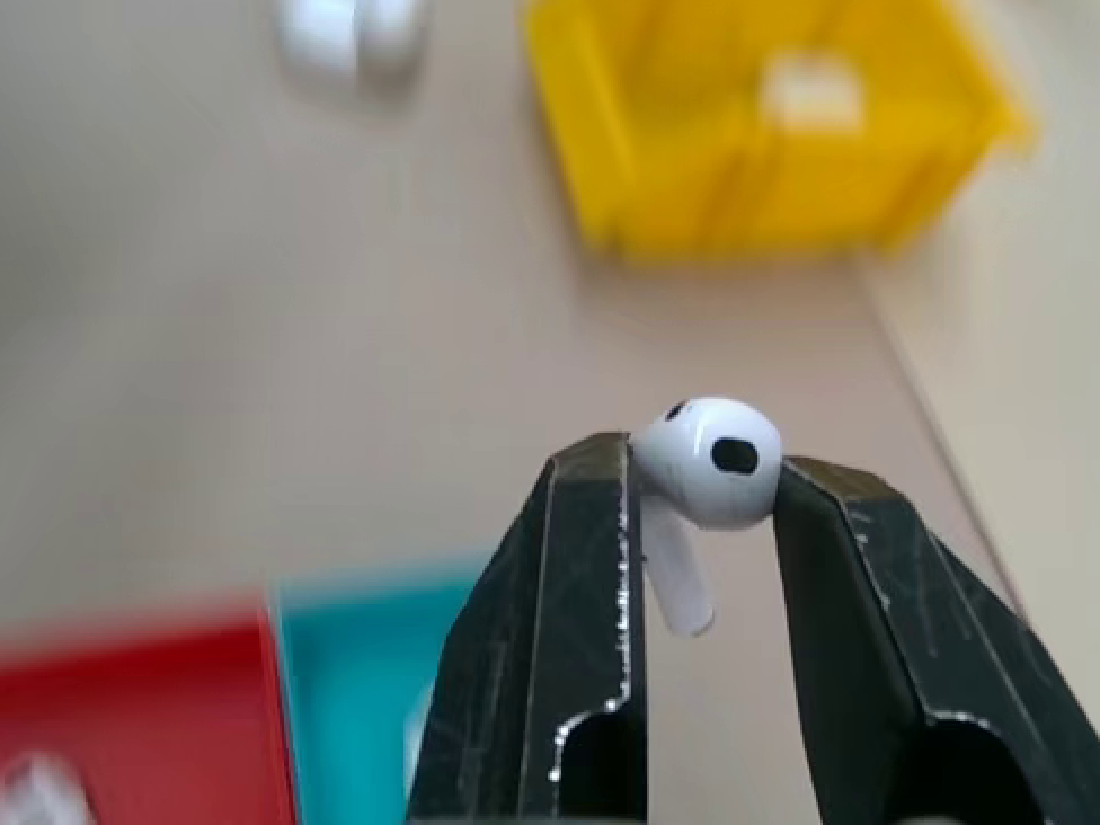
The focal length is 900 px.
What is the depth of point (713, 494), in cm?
9.0
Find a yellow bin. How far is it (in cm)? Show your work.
Pixel: (760, 91)
Endpoints: (541, 92), (996, 70)
Apparent size = √((996 - 541)² + (92 - 70)²) = 456 px
Actual size ≈ 18.0 cm
Depth = focal length · actual size / apparent size = 900 · 18.0 / 456 = 35.5 cm
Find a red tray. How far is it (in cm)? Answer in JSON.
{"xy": [165, 717], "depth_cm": 21.9}
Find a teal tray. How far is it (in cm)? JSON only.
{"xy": [361, 639], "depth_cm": 23.8}
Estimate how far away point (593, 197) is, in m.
0.307
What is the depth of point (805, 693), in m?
0.084
